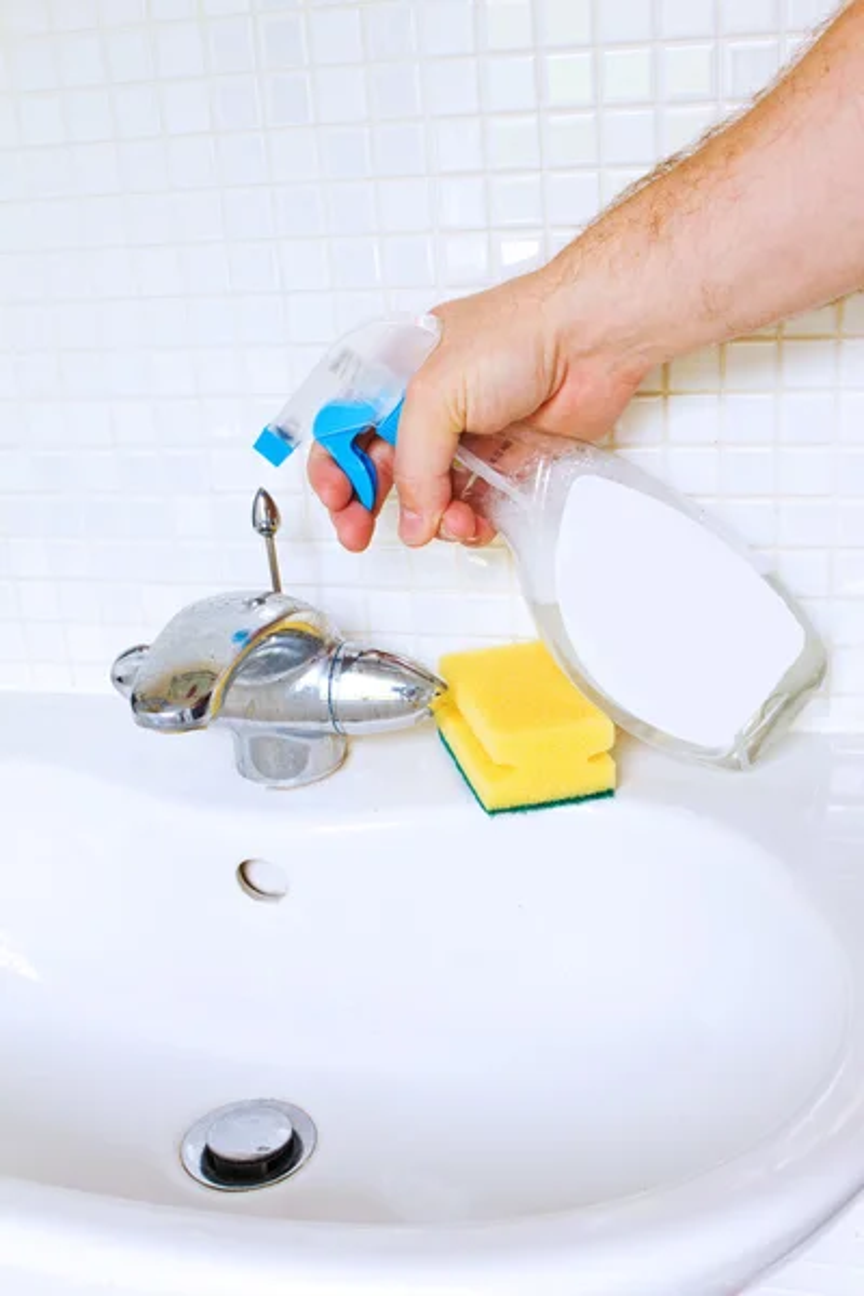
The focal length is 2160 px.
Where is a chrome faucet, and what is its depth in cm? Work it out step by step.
Location: (271, 677)
Edge pixels: (119, 655), (430, 711)
Apparent size = √((430 - 119)² + (711 - 655)²) = 316 px
True size ≈ 14.8 cm
Distance from the camera = focal length · true size / apparent size = 2160 · 14.8 / 316 = 101.2 cm
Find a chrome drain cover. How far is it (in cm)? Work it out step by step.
Location: (249, 1145)
Edge pixels: (180, 1158), (314, 1130)
Apparent size = √((314 - 180)² + (1158 - 1130)²) = 137 px
True size ≈ 6.2 cm
Distance from the camera = focal length · true size / apparent size = 2160 · 6.2 / 137 = 97.8 cm
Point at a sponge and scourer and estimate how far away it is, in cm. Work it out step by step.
Location: (523, 731)
Edge pixels: (443, 659), (610, 795)
Apparent size = √((610 - 443)² + (795 - 659)²) = 215 px
True size ≈ 10.0 cm
Distance from the camera = focal length · true size / apparent size = 2160 · 10.0 / 215 = 100.5 cm
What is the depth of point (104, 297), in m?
1.082
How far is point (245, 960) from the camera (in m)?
1.051
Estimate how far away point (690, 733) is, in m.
1.009
